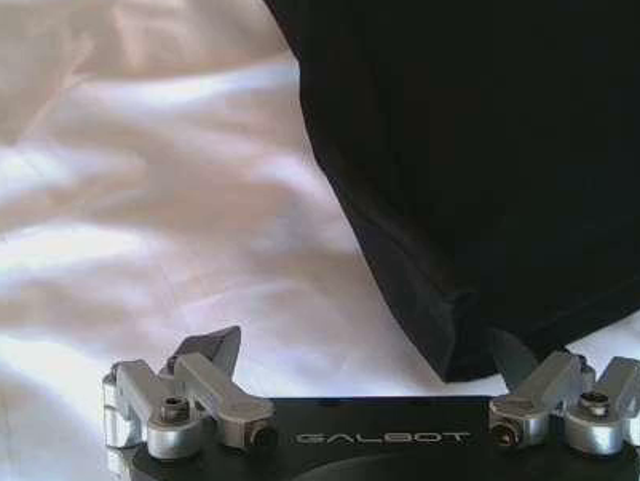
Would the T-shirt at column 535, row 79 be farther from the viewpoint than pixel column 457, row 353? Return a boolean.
true
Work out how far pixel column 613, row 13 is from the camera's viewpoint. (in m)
0.286
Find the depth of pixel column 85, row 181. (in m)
0.293
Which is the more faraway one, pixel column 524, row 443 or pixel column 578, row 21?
pixel column 578, row 21
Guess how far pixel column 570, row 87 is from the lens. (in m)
0.276
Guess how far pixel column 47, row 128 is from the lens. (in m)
0.309
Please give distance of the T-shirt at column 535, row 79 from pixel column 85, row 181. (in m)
0.213
